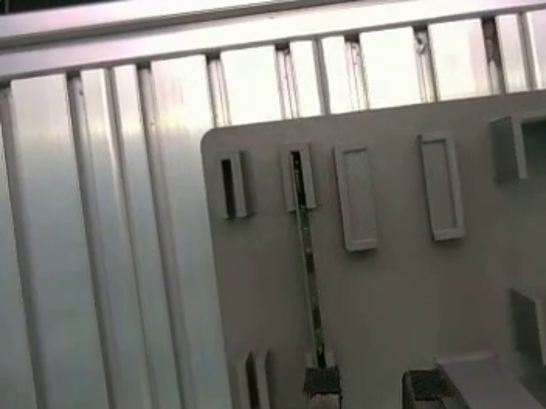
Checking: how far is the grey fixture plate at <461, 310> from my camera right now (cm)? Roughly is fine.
34 centimeters

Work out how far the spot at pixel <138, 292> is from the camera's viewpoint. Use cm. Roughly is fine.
36 centimeters

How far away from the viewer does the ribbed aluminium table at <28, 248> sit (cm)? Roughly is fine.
36 centimeters

